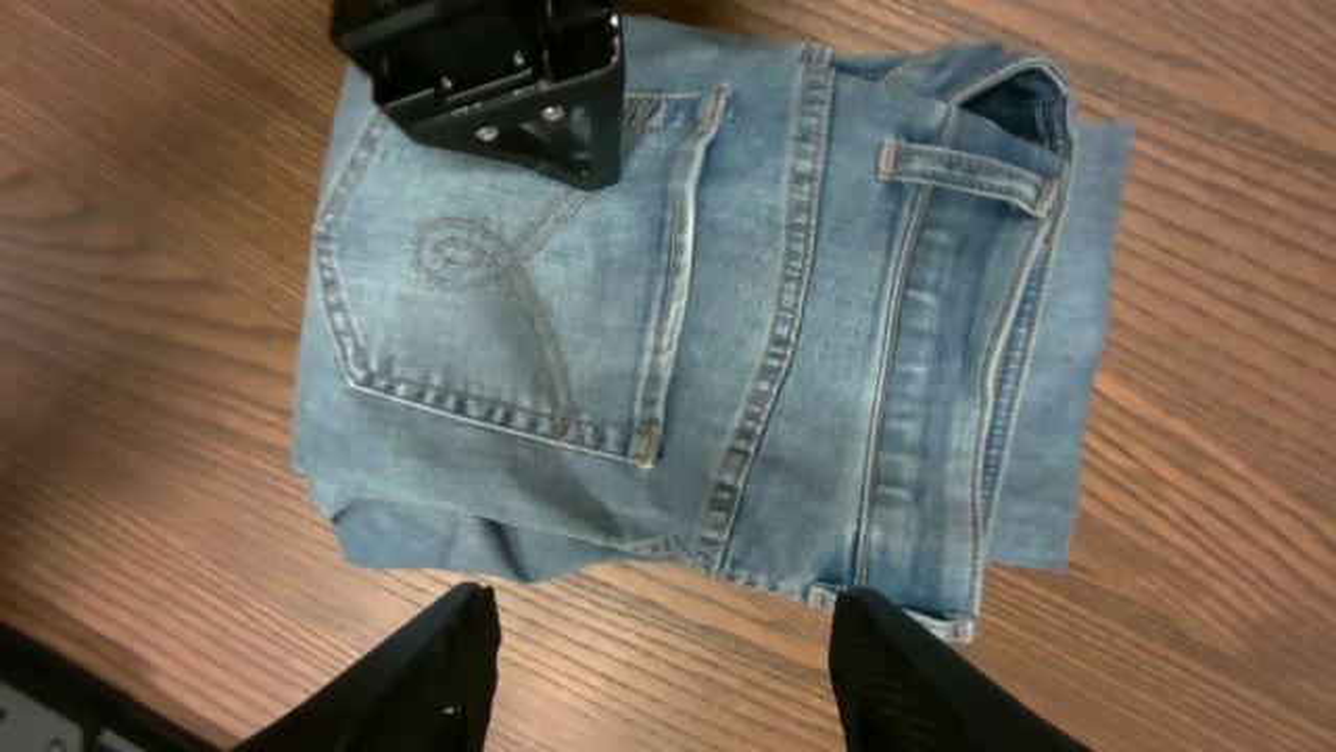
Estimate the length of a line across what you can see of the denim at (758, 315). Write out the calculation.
Real size: about 30.3 cm
Edge pixels: (315, 259), (1097, 358)
Apparent size = sqrt((1097 - 315)^2 + (358 - 259)^2) = 788 px
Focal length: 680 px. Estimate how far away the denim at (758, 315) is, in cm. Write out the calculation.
Depth = focal length * real size / apparent size = 680 * 30.3 / 788 = 26.1 cm
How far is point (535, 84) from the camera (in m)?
0.18
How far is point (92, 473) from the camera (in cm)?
31.8
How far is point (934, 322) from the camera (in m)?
0.24
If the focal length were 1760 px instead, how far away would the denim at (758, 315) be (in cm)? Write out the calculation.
Depth = focal length * real size / apparent size = 1760 * 30.3 / 788 = 67.7 cm
